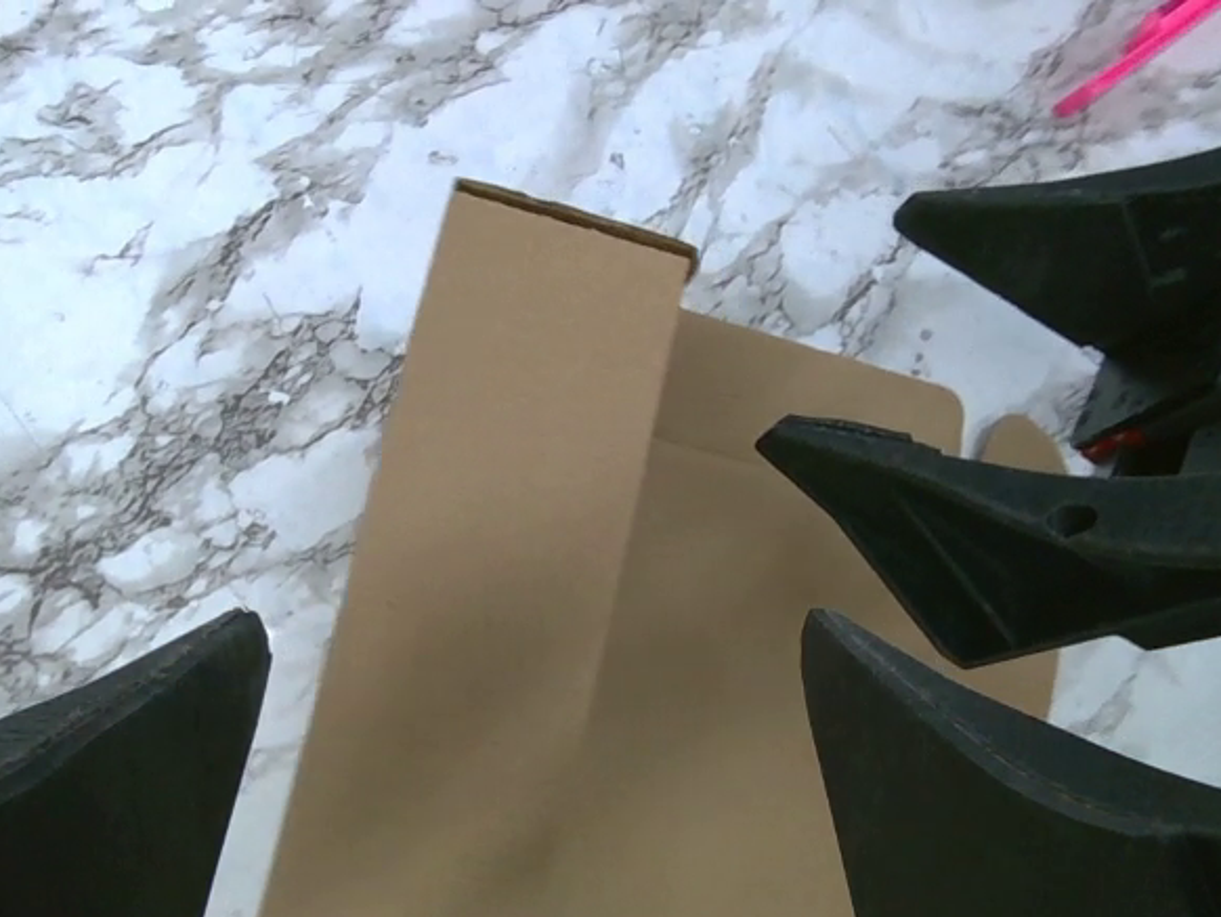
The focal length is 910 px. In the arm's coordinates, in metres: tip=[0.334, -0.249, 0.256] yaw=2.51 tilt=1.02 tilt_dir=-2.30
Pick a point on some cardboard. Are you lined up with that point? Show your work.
Cardboard: pixel (512, 609)
Spot straight below the gripper: (502, 632)
Error right in the image ≈ 0.002 m
Error up in the image ≈ 0.005 m
Image right, in the arm's axes = (cos(yaw), sin(yaw)) = (cos(2.51), sin(2.51)) = (-0.807, 0.590)
Image up, in the arm's axes = (-sin(yaw), cos(yaw)) = (-0.590, -0.807)
Move = error right × image right + error up × image up = 0.002 × (-0.807, 0.590) + 0.005 × (-0.590, -0.807) = (-0.005, -0.003) m
Goal = tip + move = (0.334, -0.249) + (-0.005, -0.003) = (0.329, -0.252) m
Distance to move = √((-0.005)² + (-0.003)²) = 0.006 m
Lined up (within 0.02 m)? 0.006 < 0.02, so yes
